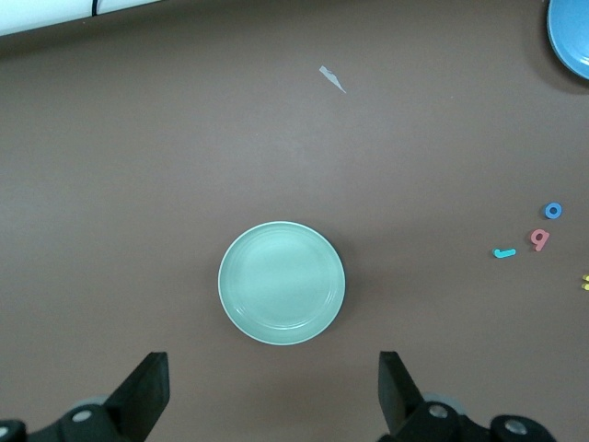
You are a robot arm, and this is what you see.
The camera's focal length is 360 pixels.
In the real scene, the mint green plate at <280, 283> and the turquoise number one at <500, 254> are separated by 35.0 centimetres, point to point.
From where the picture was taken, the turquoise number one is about 55.7 centimetres away.
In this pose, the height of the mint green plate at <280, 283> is 1.9 centimetres.
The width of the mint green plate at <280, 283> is 19.8 centimetres.
